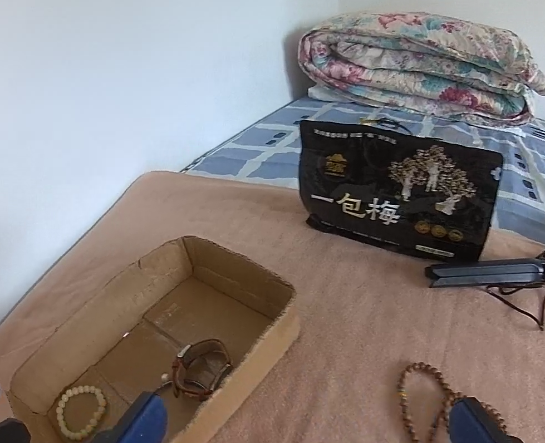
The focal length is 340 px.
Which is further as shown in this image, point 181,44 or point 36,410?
point 181,44

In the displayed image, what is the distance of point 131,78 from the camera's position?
55.9cm

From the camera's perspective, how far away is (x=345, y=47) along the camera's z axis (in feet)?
3.025

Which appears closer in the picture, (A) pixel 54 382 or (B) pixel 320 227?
(A) pixel 54 382

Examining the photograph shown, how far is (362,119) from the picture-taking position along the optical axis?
88.9 cm

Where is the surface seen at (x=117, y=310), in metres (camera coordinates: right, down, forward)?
(-0.166, 0.087, 0.329)

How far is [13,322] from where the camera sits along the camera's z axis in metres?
0.374

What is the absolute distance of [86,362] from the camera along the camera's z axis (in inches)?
11.73

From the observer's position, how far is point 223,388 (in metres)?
0.218

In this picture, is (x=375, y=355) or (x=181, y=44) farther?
(x=181, y=44)

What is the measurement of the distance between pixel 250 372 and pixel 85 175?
1.485 ft

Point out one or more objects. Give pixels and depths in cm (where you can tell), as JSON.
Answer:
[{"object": "brown bead necklace", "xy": [435, 426]}, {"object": "cardboard box", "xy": [214, 426], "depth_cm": 22.8}]

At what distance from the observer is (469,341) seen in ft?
0.942

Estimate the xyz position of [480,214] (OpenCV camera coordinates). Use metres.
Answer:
(0.223, -0.017, 0.324)

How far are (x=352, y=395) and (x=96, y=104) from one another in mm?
570

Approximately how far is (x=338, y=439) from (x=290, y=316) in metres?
0.111

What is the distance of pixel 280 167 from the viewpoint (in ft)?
2.139

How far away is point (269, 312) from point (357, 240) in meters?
0.165
